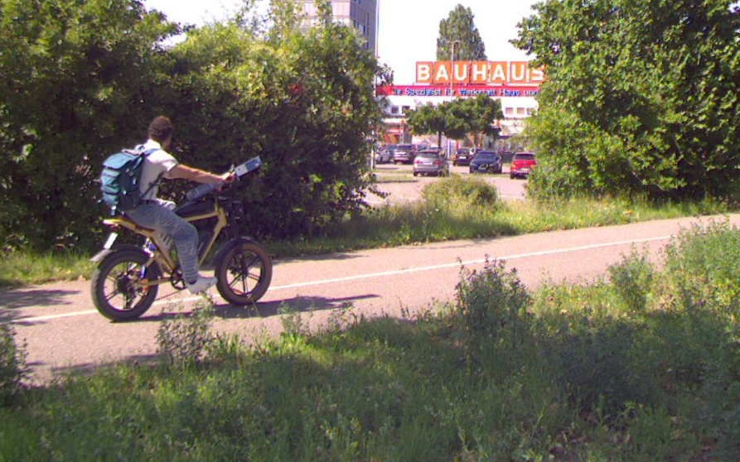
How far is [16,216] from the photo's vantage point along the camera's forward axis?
9493 mm

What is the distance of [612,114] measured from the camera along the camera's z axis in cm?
1848

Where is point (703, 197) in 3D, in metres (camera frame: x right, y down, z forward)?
(7.89, -0.78, 19.58)

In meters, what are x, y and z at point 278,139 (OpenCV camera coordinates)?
(-1.31, -1.27, 11.69)

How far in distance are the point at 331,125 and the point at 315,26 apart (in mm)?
1541

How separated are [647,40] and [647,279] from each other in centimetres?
1451

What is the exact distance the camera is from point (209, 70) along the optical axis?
446 inches

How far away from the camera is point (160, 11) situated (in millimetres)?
10786

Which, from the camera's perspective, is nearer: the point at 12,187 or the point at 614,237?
the point at 12,187

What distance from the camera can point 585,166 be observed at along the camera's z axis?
18.6m

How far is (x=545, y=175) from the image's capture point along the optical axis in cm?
1766

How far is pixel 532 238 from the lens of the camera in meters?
12.9

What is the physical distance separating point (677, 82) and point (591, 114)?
2373mm

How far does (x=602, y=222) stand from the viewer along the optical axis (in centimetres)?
1549

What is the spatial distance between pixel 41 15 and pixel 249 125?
3.02 meters

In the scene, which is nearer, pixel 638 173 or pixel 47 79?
pixel 47 79

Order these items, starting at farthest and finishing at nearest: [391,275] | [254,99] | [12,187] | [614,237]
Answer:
[614,237], [254,99], [12,187], [391,275]

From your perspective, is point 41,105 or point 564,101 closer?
point 41,105

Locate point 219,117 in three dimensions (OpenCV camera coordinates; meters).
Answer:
(-2.12, -1.54, 11.43)

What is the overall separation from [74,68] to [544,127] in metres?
11.9

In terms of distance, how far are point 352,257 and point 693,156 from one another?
12.0 m

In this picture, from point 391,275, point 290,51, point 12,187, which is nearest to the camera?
point 391,275

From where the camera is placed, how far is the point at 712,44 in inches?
745
